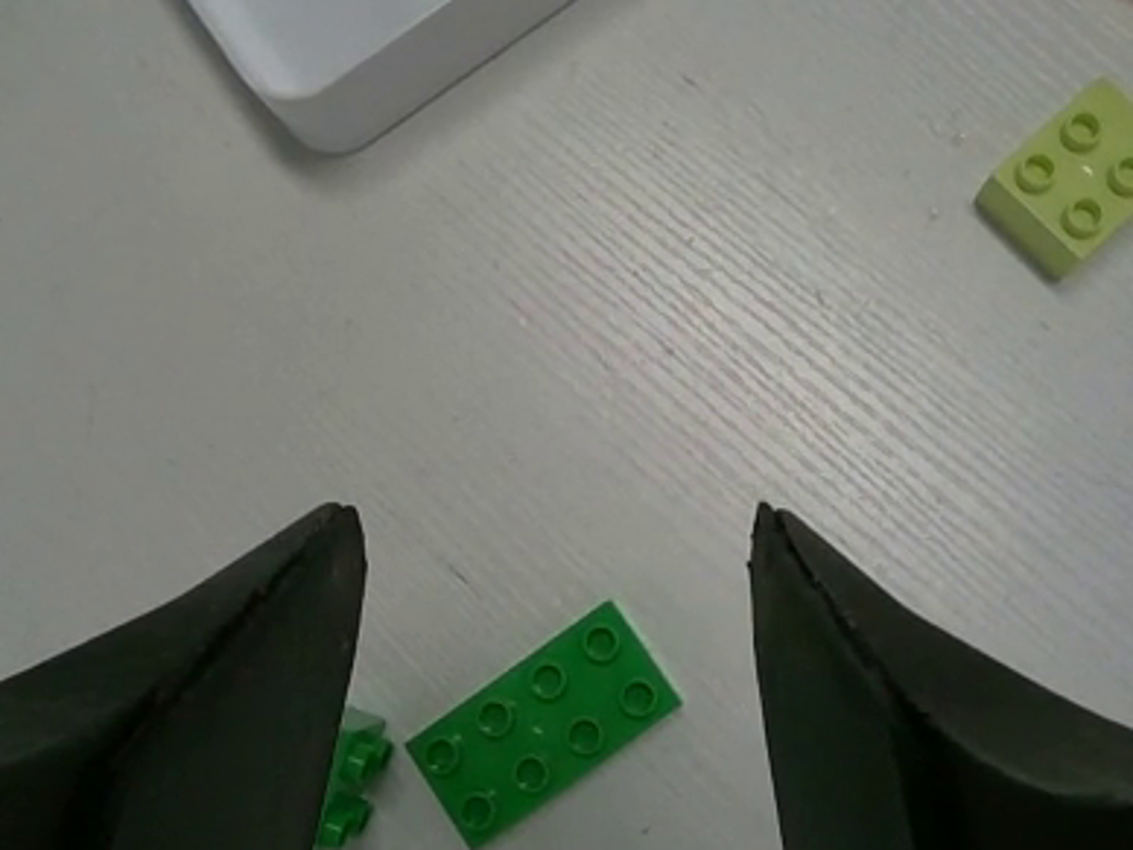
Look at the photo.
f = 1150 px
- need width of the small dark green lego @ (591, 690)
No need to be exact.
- 3 cm wide.
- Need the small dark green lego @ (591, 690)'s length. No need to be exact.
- Estimated 6 cm.
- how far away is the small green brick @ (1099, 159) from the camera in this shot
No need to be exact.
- Estimated at 29 cm.
